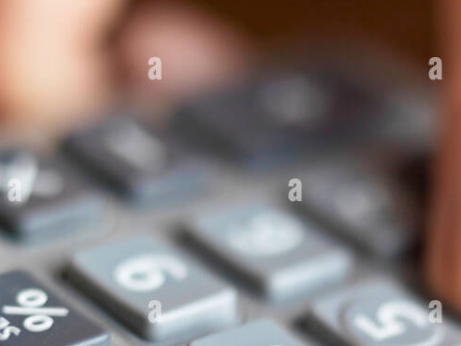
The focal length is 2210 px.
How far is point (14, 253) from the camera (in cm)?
18.9
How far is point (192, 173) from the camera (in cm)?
20.3
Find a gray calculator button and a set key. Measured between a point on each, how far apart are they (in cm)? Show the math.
Gray calculator button: pixel (288, 114), depth: about 21.7 cm
Set key: pixel (23, 327), depth: about 17.6 cm
Difference across the image: about 3.2 cm
Depth difference = 21.7 - 17.6 = 4.1 cm
Total distance = sqrt(difference across the image^2 + depth difference^2) = sqrt(3.2^2 + 4.1^2) = 5.2 cm
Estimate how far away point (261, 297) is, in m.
0.189
